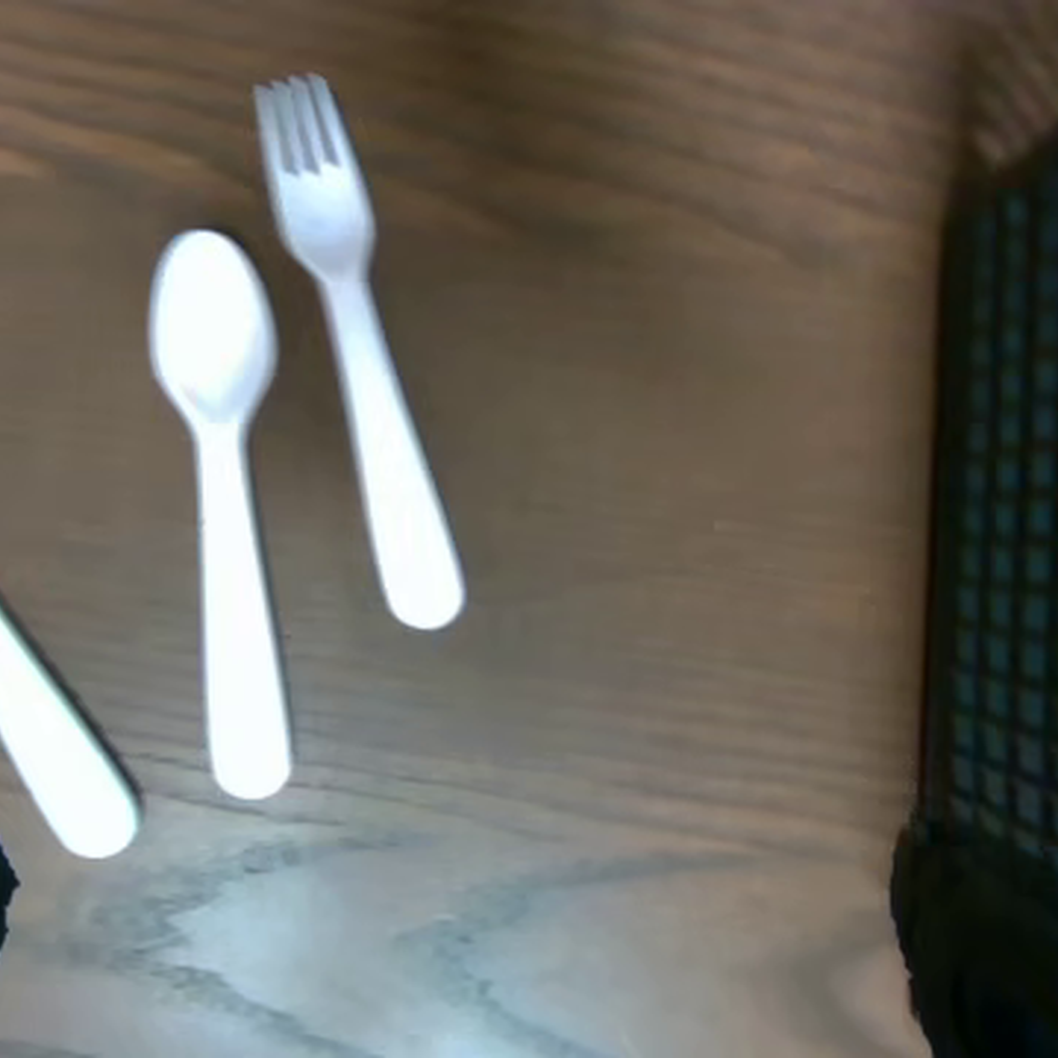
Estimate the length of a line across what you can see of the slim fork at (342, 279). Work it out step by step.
True size ~ 16.7 cm
Edges: (285, 79), (441, 624)
Size in the image = sqrt((441 - 285)**2 + (624 - 79)**2) = 567 px
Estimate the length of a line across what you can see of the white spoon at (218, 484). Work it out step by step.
True size ~ 16.0 cm
Edges: (209, 232), (229, 790)
Size in the image = sqrt((229 - 209)**2 + (790 - 232)**2) = 558 px
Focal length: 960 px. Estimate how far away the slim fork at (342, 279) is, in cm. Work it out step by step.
Distance = focal length * true size / size in the image = 960 * 16.7 / 567 = 28.3 cm
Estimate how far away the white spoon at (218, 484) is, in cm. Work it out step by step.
Distance = focal length * true size / size in the image = 960 * 16.0 / 558 = 27.5 cm
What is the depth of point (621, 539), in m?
0.29
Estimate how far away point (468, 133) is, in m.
0.29
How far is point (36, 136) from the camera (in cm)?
27.5
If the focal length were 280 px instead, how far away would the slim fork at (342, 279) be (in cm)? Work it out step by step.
Distance = focal length * true size / size in the image = 280 * 16.7 / 567 = 8.2 cm
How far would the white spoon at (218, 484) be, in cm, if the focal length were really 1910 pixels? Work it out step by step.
Distance = focal length * true size / size in the image = 1910 * 16.0 / 558 = 54.8 cm
